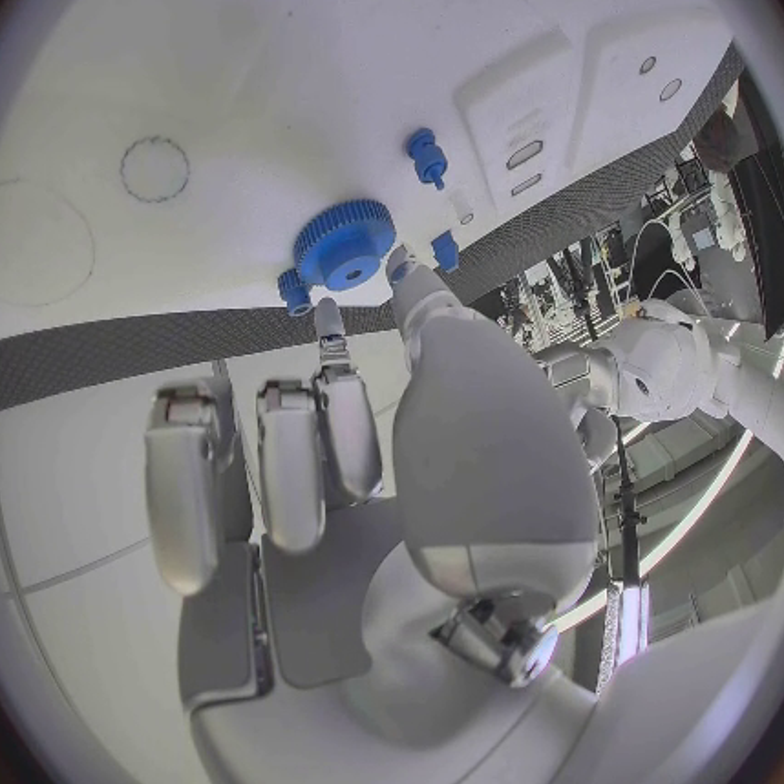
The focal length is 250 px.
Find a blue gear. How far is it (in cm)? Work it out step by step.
Location: (342, 245)
Edges: (296, 270), (392, 222)
Size in the image = √((392 − 296)² + (270 − 222)²) = 107 px
Physical size ≈ 5.8 cm
Depth = focal length × physical size ÷ size in the image = 250 × 5.8 ÷ 107 = 13.6 cm
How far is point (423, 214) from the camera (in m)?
0.160
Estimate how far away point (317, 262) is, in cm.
13.1
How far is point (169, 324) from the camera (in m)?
0.136
